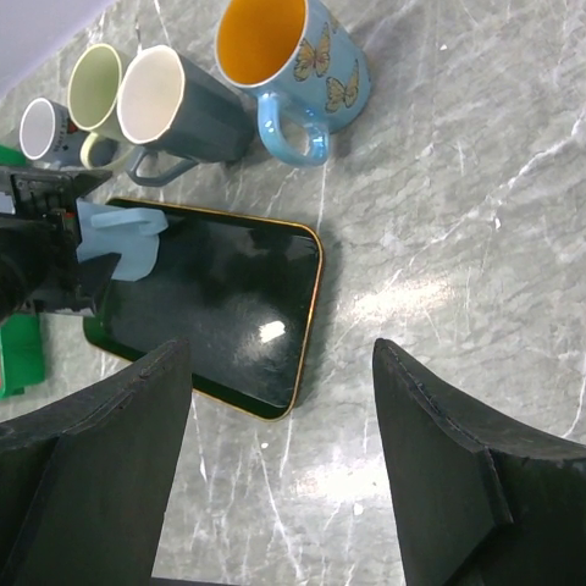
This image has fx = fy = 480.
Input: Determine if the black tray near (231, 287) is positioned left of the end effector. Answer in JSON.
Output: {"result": true}
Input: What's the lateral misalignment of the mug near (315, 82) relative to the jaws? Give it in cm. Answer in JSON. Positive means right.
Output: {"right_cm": 1.6}
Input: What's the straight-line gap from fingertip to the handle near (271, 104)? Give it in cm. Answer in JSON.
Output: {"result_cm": 25.4}
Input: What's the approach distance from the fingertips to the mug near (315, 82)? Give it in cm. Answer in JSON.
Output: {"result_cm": 26.6}
